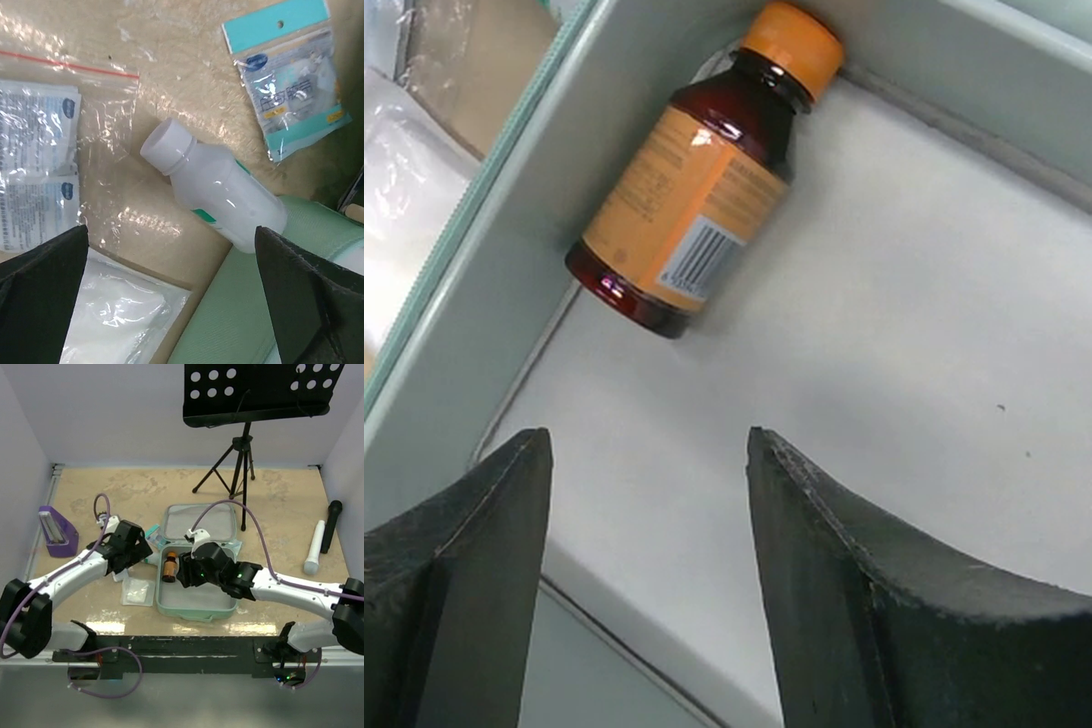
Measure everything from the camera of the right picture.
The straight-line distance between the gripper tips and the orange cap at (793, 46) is 0.125 m.
